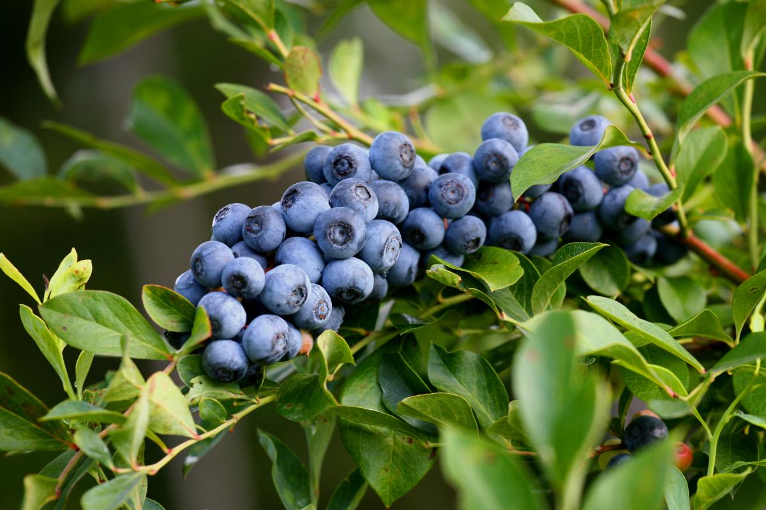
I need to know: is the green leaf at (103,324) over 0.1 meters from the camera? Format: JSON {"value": true}
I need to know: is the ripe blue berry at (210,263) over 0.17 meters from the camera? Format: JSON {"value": true}
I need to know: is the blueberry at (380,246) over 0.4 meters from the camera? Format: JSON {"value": false}
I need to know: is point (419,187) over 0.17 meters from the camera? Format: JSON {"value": true}
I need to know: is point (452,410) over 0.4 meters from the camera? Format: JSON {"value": false}
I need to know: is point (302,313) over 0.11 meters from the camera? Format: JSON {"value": true}
